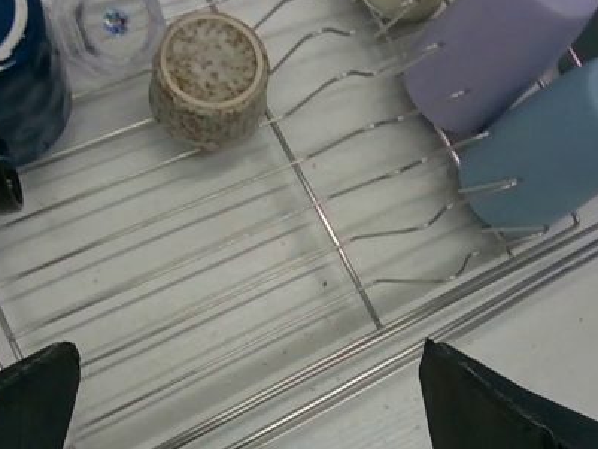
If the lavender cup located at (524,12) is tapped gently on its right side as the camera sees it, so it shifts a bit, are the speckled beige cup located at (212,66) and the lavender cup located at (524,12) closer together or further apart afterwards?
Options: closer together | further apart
closer together
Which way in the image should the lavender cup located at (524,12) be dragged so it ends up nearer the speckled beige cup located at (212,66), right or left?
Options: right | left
left
